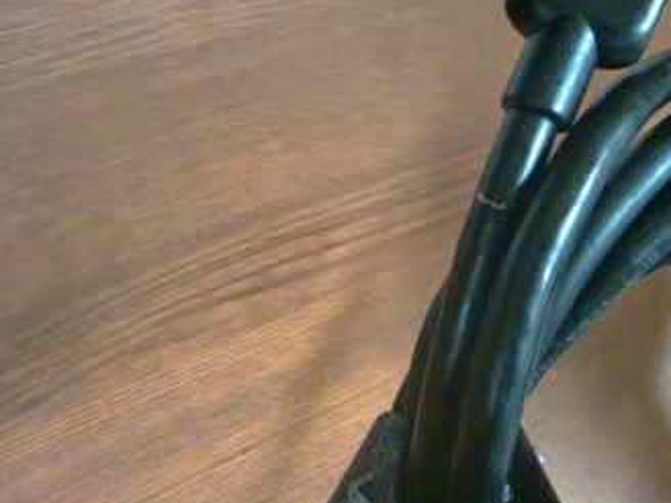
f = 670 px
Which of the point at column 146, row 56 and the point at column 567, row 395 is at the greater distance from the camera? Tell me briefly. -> My answer is the point at column 146, row 56.
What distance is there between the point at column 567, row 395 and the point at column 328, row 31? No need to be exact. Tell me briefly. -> Close to 27 centimetres.
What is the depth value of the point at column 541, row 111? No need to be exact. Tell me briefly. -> 8 centimetres, roughly.
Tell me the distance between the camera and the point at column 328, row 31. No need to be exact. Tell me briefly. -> The depth is 43 centimetres.
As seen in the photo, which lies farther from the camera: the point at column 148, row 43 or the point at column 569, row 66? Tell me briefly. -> The point at column 148, row 43 is more distant.
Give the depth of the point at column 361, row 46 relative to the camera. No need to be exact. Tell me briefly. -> 43 centimetres or so.
